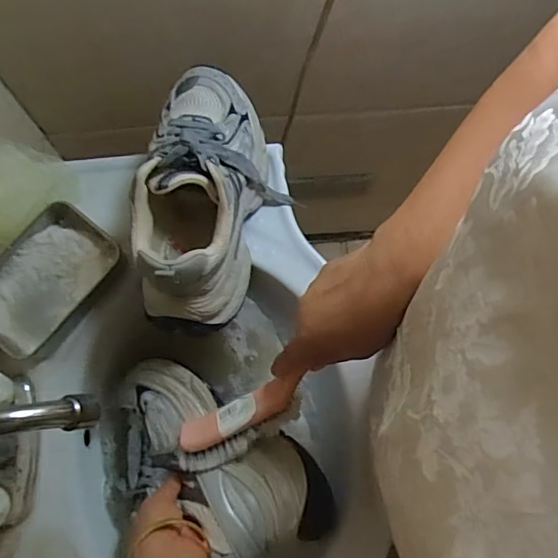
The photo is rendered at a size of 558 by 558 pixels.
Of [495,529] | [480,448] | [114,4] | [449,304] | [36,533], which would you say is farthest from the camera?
[114,4]

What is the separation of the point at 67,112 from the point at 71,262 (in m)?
0.29

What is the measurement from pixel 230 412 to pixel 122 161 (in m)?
0.30

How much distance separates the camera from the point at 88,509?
1.664ft

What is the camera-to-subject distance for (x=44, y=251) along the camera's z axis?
0.53 metres

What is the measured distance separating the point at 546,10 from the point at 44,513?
775mm

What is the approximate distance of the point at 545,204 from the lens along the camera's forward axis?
0.574ft

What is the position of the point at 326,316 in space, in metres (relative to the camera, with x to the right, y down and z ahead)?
(0.033, 0.026, 0.357)

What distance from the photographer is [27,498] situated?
48.3 centimetres

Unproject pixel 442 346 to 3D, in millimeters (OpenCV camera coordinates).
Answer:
(73, 30, 227)

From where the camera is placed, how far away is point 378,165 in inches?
37.88

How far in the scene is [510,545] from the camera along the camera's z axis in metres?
0.15

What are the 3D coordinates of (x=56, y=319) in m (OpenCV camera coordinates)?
(-0.227, 0.042, 0.523)

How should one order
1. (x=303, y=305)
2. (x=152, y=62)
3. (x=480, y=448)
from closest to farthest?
(x=480, y=448)
(x=303, y=305)
(x=152, y=62)

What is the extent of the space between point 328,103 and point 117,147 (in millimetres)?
329

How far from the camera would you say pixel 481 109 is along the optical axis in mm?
329

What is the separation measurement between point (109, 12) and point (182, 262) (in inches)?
13.49

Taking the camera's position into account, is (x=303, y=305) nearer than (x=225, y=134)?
Yes

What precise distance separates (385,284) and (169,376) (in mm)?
280

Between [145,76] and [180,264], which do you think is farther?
[145,76]

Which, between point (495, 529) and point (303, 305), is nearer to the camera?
point (495, 529)

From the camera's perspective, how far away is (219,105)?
49.8cm

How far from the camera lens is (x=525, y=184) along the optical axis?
0.632ft
